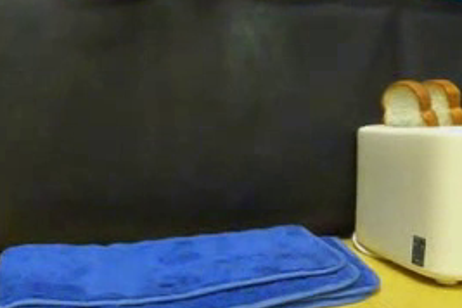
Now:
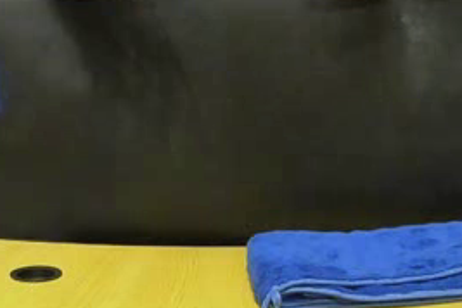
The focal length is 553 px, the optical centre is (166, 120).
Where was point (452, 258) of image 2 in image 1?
[209, 275]
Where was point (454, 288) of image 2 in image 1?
[204, 306]
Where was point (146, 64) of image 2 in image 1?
out of view
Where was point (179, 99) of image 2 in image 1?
out of view
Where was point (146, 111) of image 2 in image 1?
out of view
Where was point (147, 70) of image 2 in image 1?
out of view
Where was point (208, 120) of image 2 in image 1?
out of view
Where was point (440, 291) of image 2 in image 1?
out of view
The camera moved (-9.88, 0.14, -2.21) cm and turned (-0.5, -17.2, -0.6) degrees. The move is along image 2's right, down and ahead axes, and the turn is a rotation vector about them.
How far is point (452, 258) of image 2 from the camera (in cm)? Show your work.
Same point in image 1: (209, 275)
Lens distortion: too large to triangulate
Depth by eye ≈ 47.5 cm
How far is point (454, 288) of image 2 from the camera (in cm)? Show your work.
Same point in image 1: (204, 306)
Lens distortion: too large to triangulate
Depth by eye ≈ 41.6 cm
